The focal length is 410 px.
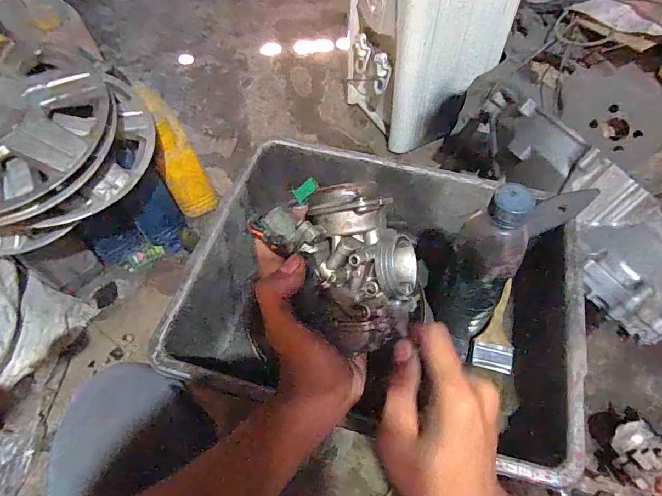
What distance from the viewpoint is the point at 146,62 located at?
54.75 inches

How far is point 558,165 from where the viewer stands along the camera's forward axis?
60.0 centimetres

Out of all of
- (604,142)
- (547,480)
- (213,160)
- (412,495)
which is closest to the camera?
(412,495)

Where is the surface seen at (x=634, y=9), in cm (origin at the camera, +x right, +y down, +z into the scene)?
(64.6, -50.6, 86.1)

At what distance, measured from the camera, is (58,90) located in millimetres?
662

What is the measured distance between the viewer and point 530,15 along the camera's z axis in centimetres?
100.7

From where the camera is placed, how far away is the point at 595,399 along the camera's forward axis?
0.82 meters

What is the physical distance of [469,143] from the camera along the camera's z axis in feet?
3.58

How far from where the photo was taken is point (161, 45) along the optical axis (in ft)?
4.79

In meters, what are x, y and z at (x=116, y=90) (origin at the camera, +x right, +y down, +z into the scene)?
(-0.411, -0.303, 0.804)

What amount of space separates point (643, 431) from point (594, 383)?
15.5 cm

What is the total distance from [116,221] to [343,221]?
0.84m

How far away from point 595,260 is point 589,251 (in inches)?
0.56

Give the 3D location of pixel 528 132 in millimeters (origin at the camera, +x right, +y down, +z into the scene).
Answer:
(301, -175, 617)

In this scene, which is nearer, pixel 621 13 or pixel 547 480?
pixel 547 480

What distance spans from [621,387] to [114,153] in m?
1.07

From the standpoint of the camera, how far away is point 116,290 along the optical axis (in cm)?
95.5

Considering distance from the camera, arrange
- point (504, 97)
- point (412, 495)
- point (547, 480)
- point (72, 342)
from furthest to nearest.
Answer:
point (72, 342), point (504, 97), point (547, 480), point (412, 495)

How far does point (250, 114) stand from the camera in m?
1.24

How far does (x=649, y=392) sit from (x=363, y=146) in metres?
0.86

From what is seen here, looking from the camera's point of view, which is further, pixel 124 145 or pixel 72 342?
pixel 72 342

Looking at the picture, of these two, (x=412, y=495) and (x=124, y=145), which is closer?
(x=412, y=495)

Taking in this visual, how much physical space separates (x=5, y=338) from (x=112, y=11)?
136.9 cm
